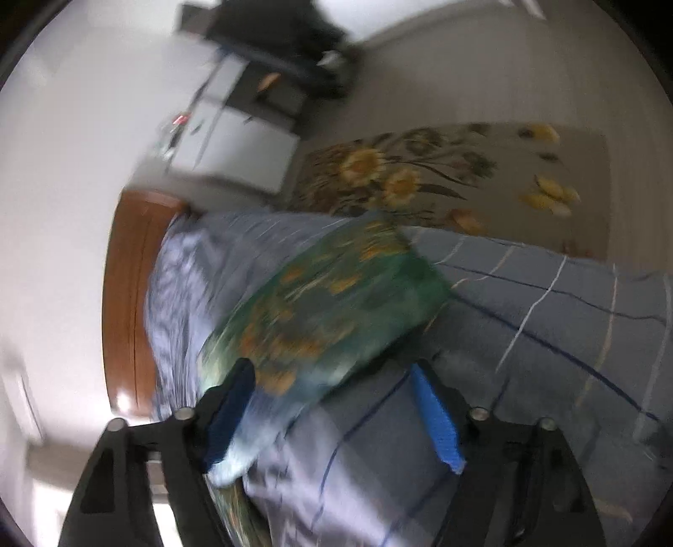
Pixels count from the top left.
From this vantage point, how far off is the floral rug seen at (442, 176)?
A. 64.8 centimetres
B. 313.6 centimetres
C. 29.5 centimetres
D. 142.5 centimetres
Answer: A
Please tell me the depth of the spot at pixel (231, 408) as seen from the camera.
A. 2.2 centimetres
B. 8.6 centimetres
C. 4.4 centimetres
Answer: B
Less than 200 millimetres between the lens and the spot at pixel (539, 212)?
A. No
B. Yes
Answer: A
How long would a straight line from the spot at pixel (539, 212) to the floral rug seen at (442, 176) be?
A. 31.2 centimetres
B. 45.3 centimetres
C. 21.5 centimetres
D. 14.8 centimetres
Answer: A
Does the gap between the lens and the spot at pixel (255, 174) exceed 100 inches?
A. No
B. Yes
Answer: A
